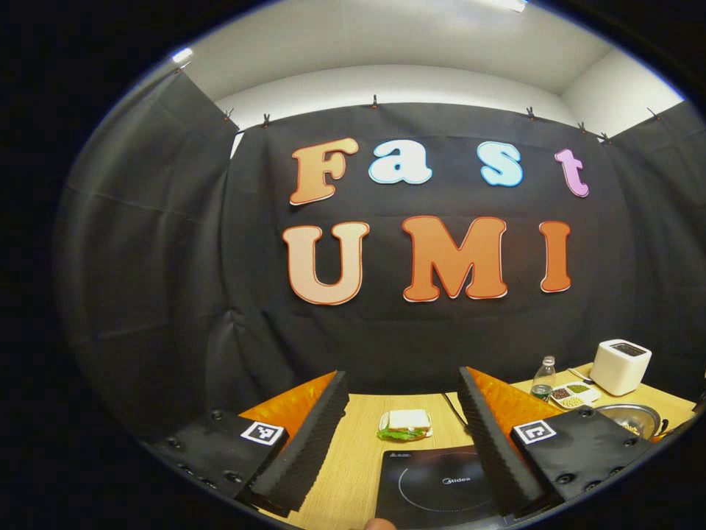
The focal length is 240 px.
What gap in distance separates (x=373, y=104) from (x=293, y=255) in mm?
832

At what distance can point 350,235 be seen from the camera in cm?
78.8

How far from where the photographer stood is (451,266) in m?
0.706

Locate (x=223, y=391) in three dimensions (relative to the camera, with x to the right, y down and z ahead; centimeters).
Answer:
(-50.5, 50.5, 64.2)

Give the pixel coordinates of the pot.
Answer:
(630, 417)

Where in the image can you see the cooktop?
[435, 482]

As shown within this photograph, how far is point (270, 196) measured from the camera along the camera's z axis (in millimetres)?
882

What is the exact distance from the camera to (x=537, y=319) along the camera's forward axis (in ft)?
2.094

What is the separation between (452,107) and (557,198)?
2.111 ft

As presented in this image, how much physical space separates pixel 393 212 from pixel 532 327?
27.49 inches

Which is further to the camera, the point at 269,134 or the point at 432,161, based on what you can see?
the point at 269,134

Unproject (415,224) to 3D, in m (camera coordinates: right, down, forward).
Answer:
(0.202, -0.153, 0.737)

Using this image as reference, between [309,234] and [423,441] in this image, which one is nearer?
[423,441]

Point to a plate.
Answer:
(429, 431)

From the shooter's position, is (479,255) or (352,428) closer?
(352,428)

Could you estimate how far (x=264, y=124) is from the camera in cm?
92.0

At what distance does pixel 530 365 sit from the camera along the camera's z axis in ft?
2.051

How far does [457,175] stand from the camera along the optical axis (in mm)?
721

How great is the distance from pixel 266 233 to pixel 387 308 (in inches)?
21.93

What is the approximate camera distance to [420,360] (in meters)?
0.723
